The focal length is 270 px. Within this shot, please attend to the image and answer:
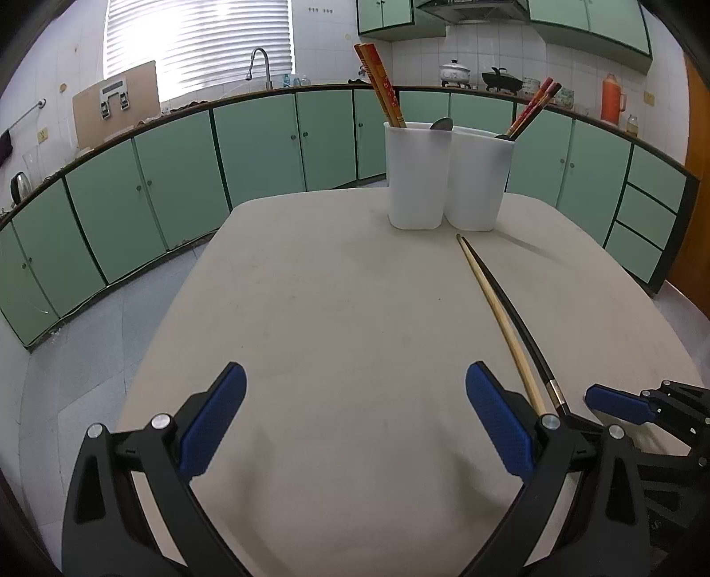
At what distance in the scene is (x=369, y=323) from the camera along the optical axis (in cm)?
20.3

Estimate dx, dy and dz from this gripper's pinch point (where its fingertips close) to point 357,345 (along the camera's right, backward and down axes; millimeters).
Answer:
(1, -57, 3)

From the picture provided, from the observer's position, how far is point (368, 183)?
6.421 ft

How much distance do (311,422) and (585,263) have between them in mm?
351

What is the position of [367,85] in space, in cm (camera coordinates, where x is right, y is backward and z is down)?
(7.2, -149.0, -141.5)

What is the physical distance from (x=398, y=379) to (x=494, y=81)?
6.478 feet

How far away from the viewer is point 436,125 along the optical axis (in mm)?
228

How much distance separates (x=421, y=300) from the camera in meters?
0.219

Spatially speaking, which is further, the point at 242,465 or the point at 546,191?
the point at 546,191

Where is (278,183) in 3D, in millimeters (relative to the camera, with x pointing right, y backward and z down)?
(-464, -1484, -637)

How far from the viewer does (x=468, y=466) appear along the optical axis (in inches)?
4.55

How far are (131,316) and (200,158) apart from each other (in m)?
0.853

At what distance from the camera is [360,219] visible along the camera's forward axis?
0.337 metres

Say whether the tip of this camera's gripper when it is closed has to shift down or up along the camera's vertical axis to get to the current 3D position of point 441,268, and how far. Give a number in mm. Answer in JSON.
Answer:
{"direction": "up", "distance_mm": 57}

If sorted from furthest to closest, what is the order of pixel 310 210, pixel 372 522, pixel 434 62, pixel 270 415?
1. pixel 434 62
2. pixel 310 210
3. pixel 270 415
4. pixel 372 522

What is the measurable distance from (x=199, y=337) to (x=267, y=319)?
6.1 centimetres

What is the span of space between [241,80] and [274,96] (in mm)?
608

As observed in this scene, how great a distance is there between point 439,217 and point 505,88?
1.782 metres

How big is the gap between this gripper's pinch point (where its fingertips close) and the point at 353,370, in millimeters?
43

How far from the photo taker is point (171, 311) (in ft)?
0.726

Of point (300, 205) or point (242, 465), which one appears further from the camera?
point (300, 205)

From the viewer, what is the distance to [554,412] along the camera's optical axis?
12.9 cm

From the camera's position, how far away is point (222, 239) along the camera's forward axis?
325 millimetres

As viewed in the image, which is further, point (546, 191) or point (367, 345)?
point (546, 191)

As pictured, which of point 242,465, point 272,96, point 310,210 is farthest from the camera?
point 272,96

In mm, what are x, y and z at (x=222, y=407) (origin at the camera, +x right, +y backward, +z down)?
(-51, -88, 44)

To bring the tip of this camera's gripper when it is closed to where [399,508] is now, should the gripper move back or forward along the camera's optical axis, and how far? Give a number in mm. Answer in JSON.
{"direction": "back", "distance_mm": 28}
